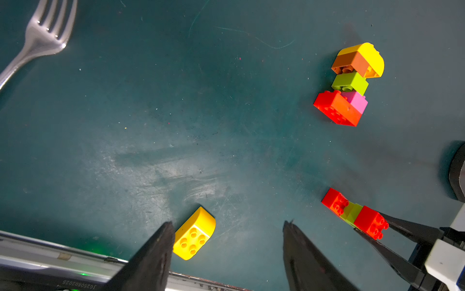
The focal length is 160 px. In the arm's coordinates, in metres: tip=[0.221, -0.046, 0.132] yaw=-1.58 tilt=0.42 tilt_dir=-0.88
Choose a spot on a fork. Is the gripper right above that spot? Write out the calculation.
Fork: at (43, 37)
Where the gripper would land: (199, 163)
Error right in the picture: about -0.131 m
Error up in the picture: about 0.124 m
Picture right, in the arm's axes = (cos(yaw), sin(yaw)) = (cos(-1.58), sin(-1.58)) = (-0.009, -1.000)
Picture up, in the arm's axes = (-sin(yaw), cos(yaw)) = (1.000, -0.009)
Move = error right * picture right + error up * picture up = -0.131 * (-0.009, -1.000) + 0.124 * (1.000, -0.009) = (0.125, 0.130) m
New position = tip + move = (0.221, -0.046) + (0.125, 0.130) = (0.346, 0.084) m
Length of the move = sqrt(0.125^2 + 0.130^2) = 0.180 m
Lined up (within 0.02 m)? 0.180 >= 0.02, so no
